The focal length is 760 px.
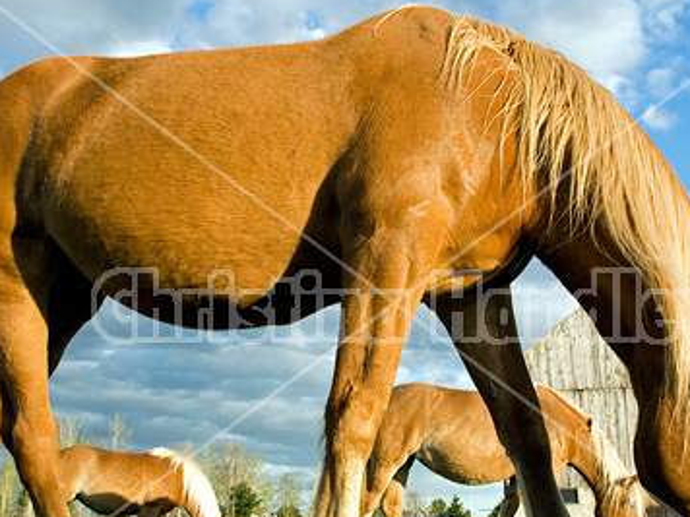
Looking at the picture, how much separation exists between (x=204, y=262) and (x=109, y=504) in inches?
423

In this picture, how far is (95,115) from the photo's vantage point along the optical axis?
3784mm

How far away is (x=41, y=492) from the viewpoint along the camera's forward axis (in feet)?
11.8

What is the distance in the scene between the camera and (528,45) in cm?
356

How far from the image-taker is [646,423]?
2.93 metres

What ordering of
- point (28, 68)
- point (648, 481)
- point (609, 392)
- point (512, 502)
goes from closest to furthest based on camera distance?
point (648, 481) → point (28, 68) → point (512, 502) → point (609, 392)

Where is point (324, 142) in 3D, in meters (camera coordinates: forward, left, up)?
(3.30, 0.08, 0.49)

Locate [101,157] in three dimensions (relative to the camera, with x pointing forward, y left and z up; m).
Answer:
(3.64, 1.12, 0.46)

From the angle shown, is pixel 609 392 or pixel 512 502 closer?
pixel 512 502

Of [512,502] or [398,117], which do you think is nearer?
[398,117]

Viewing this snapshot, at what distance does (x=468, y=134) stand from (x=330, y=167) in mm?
596

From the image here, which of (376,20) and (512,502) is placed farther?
(512,502)

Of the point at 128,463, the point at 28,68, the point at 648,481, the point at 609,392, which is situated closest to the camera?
the point at 648,481

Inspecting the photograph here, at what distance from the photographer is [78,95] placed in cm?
395

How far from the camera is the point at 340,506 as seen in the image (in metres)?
2.66

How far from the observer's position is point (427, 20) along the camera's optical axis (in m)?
3.60

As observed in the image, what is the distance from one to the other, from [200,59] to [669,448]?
2755mm

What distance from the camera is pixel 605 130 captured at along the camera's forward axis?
10.7 ft

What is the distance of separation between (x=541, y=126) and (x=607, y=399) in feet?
76.5

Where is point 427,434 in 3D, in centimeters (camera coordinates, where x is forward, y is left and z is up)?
(1056, -116, -249)

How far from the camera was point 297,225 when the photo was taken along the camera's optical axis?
329cm

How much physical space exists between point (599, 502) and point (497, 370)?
6.23m

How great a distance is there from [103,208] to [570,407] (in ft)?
27.4
